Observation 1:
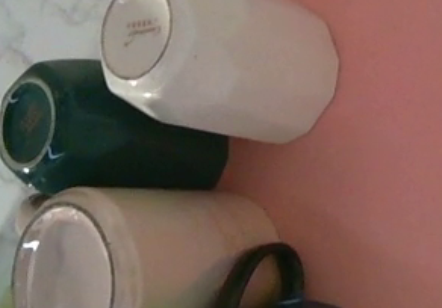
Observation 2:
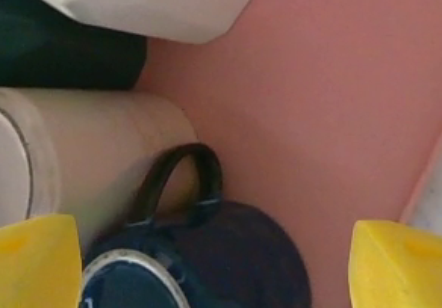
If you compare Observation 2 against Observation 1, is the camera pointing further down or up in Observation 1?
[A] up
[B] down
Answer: [A] up
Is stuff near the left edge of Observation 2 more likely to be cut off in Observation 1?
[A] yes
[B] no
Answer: [B] no
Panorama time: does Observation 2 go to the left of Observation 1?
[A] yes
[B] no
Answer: [B] no
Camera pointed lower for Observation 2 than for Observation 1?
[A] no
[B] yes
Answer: [B] yes
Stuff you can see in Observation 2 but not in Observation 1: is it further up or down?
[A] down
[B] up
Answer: [A] down
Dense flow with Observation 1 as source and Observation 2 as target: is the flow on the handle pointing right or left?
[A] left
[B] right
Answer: [A] left
